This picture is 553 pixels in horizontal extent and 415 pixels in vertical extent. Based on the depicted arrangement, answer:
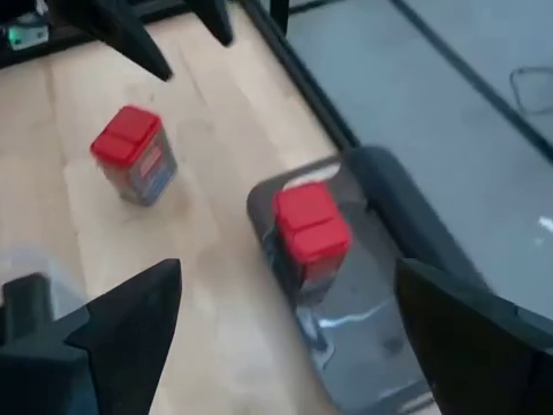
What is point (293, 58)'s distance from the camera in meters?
0.483

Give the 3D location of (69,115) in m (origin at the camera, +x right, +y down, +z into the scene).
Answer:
(-0.264, -0.117, 0.458)

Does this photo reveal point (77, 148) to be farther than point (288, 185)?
Yes

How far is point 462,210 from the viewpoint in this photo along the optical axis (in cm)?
134.8

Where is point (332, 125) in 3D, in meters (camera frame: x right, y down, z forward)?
(0.063, -0.094, 0.429)

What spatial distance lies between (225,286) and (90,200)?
18.2 cm

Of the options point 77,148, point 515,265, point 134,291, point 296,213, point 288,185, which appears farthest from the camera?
point 515,265

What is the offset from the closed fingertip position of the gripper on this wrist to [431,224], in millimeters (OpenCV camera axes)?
(118, -6, 193)

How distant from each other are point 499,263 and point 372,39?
115.3cm

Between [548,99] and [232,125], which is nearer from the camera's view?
[232,125]

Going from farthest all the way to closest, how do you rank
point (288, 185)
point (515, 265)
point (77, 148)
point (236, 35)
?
1. point (515, 265)
2. point (236, 35)
3. point (77, 148)
4. point (288, 185)

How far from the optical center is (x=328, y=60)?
1728 millimetres

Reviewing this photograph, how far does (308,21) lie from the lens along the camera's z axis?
6.143 feet

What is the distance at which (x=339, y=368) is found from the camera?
322 mm

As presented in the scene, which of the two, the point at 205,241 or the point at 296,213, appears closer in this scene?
the point at 296,213

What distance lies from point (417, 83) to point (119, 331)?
1.801 metres

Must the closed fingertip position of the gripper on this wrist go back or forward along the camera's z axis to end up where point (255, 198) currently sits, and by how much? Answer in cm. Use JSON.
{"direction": "forward", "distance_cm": 20.0}

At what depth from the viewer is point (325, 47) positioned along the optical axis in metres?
1.773

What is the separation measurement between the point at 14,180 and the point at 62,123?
0.299 ft

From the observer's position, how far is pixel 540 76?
65.98 inches

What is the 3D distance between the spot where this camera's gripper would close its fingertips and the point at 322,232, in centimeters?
18.2

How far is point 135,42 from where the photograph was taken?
0.212 metres

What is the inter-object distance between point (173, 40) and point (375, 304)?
0.443 m

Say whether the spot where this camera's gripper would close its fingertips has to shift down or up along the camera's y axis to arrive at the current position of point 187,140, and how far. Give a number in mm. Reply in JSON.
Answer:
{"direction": "up", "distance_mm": 99}

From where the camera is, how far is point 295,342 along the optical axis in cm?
33.1

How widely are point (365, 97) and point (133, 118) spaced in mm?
1419

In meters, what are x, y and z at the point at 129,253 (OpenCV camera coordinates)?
(-0.149, 0.046, 0.370)
